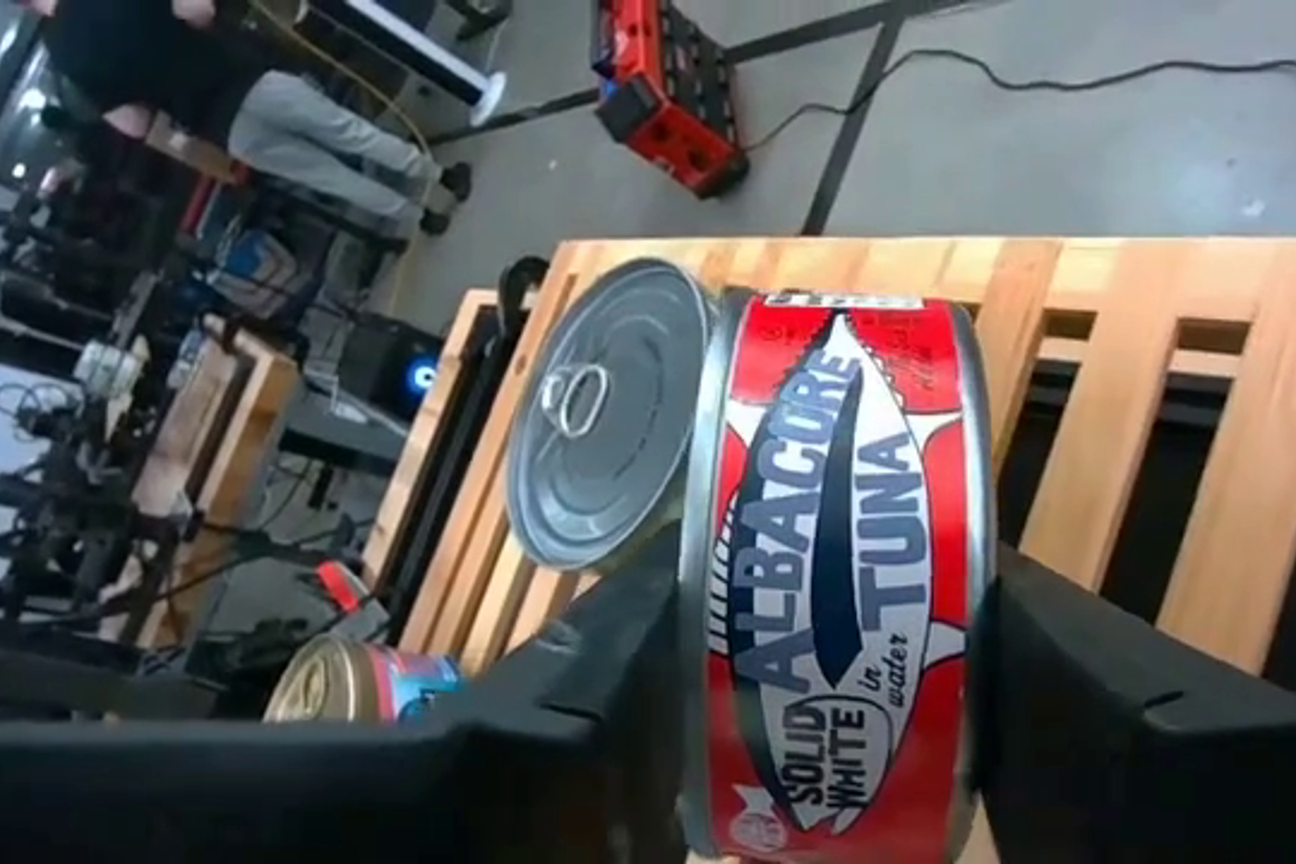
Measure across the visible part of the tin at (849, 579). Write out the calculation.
True size ≈ 3.3 cm
Endpoints: (680, 573), (986, 584)
Size in pixels = √((986 - 680)² + (584 - 573)²) = 306 px
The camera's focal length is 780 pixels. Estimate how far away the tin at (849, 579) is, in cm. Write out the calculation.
Distance from the camera = focal length × true size / size in pixels = 780 × 3.3 / 306 = 8.4 cm
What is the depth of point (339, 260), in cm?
386.2
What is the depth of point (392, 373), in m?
2.097
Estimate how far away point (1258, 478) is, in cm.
12.5
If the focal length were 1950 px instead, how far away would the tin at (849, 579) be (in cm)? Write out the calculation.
Distance from the camera = focal length × true size / size in pixels = 1950 × 3.3 / 306 = 21.0 cm
